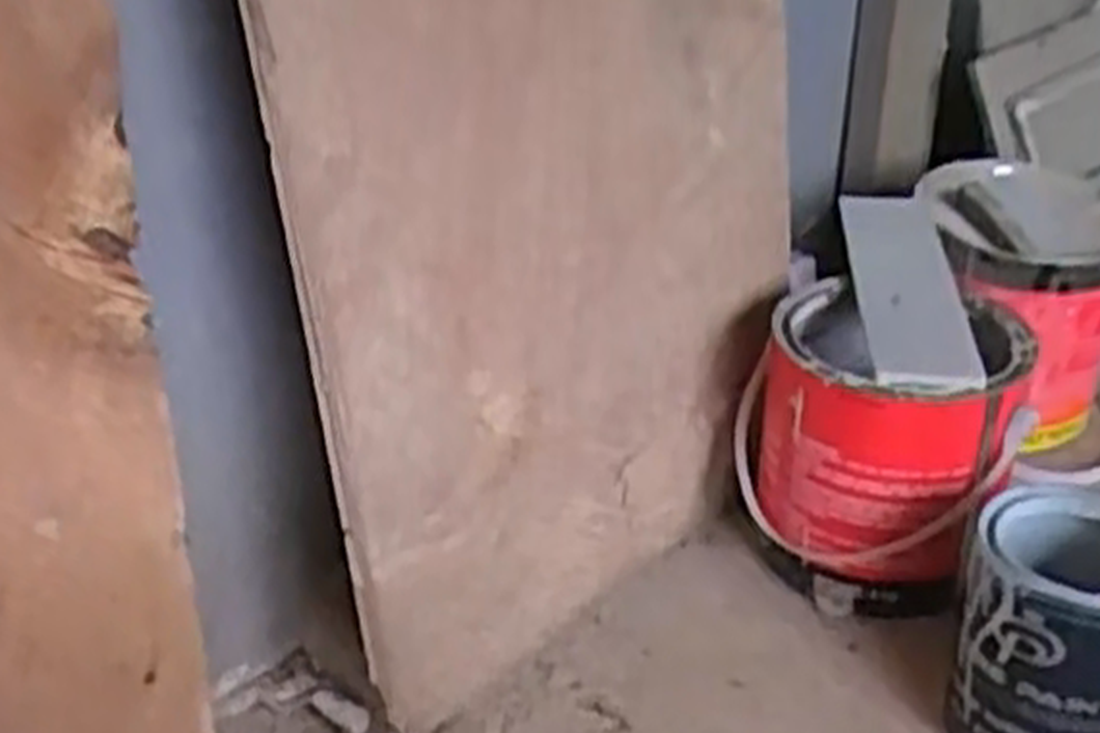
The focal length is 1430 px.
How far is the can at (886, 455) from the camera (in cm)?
87.4
